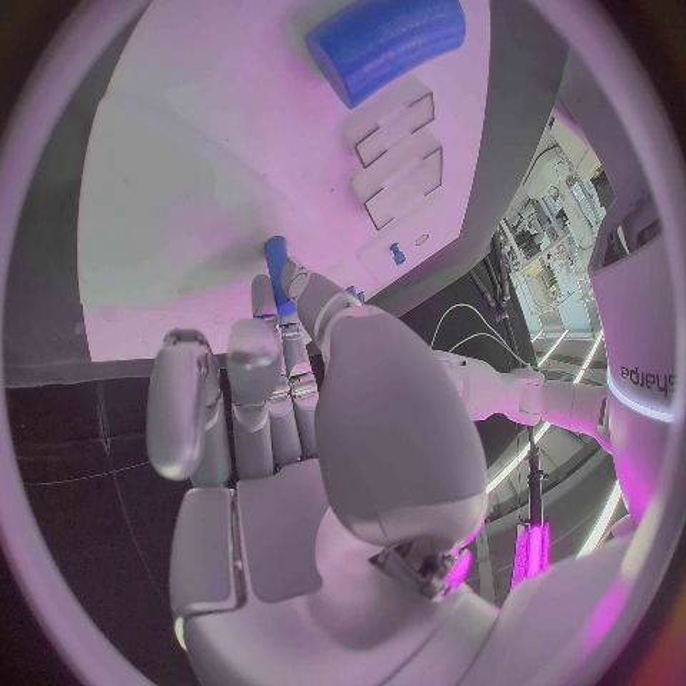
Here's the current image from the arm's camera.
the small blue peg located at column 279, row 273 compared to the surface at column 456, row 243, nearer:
the small blue peg located at column 279, row 273
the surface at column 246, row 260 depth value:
14.3 cm
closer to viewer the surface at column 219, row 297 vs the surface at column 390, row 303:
the surface at column 219, row 297
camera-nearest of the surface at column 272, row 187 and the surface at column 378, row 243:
the surface at column 272, row 187
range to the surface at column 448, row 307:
65.2 cm
